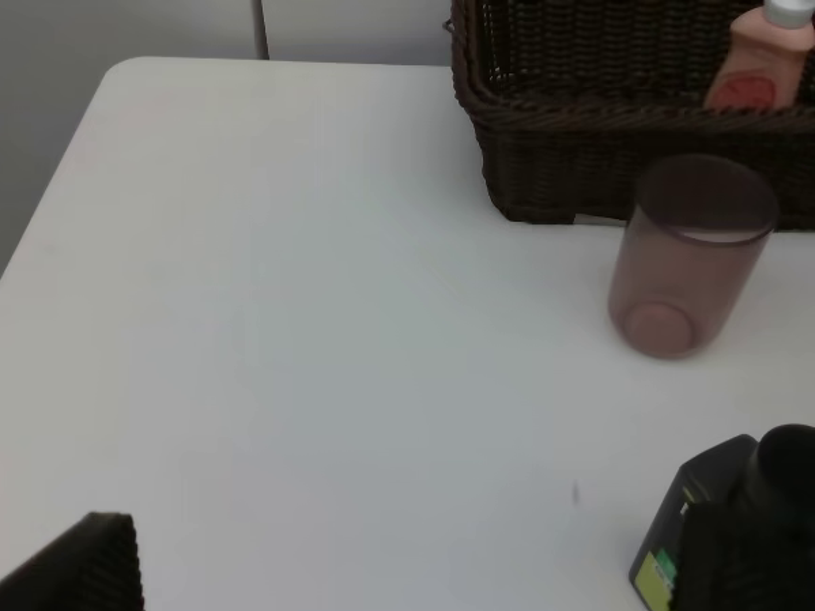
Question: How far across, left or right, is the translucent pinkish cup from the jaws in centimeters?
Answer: 15.2 cm right.

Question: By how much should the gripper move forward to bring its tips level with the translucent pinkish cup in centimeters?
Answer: About 29.0 cm.

